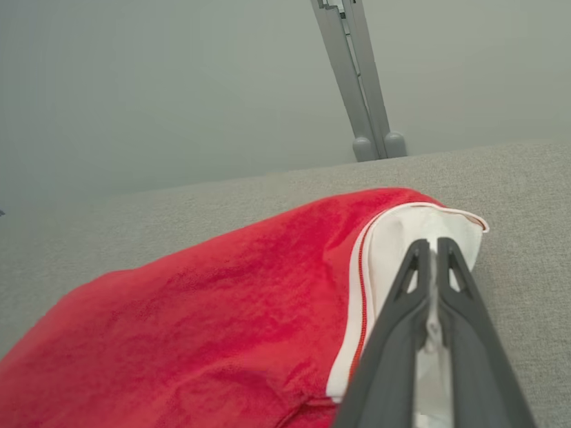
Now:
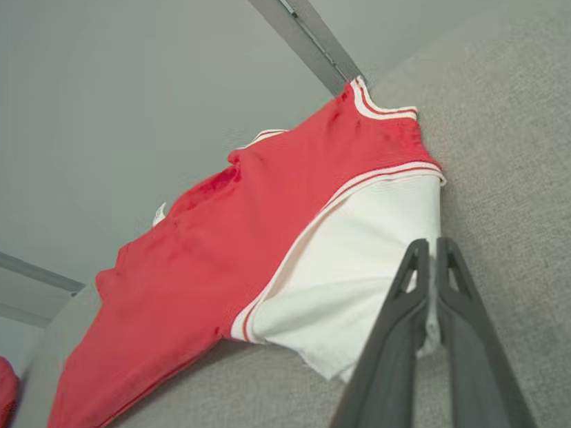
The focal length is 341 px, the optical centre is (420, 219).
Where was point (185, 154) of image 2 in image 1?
[171, 118]
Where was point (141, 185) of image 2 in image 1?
[106, 126]
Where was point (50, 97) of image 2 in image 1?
[57, 2]
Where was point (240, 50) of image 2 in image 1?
[283, 54]
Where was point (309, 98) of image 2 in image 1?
[326, 123]
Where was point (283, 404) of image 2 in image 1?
out of view
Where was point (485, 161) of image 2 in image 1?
[531, 318]
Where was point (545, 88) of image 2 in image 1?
out of view
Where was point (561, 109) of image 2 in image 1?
out of view
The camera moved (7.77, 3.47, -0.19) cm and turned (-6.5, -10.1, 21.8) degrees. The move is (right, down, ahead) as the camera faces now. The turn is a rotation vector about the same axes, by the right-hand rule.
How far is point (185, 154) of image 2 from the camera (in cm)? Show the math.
Match in image 1: (171, 118)
Lens distortion: small
Corrected for the turn = (171, 118) rotated by (6.5, 10.1, -21.8) degrees = (224, 171)
Shift in x = 224 − 185 = 39 px
Pixels from centre = 224 − 420 = -196 px
Depth = (focal length × move right − pixels from centre × move ahead) ÷ shift = (341 × 7.77 − (-196) × (-0.19)) ÷ 39 = (2649.57 − 37.24) ÷ 39 = 2612.33 ÷ 39 = 67.0 cm
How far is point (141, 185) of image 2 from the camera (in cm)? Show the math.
Match in image 1: (106, 126)
Lens distortion: too large to triangulate
Depth by eye ≈ 70.4 cm
